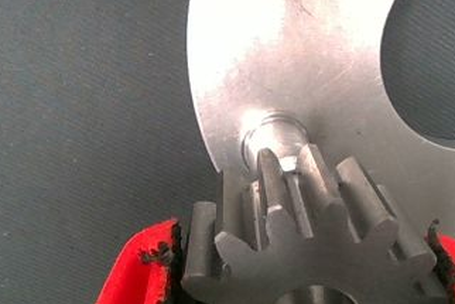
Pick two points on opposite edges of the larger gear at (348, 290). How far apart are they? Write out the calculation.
Physical size ≈ 3.7 cm
Endpoints: (191, 295), (441, 288)
Size in pixels = √((441 − 191)² + (295 − 288)²) = 250 px
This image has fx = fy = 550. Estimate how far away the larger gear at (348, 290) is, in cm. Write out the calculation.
Depth = focal length × physical size / size in pixels = 550 × 3.7 / 250 = 8.1 cm
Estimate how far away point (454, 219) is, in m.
0.148
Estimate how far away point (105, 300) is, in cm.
7.4
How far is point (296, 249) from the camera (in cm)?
7.9
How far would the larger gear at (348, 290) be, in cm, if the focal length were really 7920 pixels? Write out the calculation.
Depth = focal length × physical size / size in pixels = 7920 × 3.7 / 250 = 117.2 cm
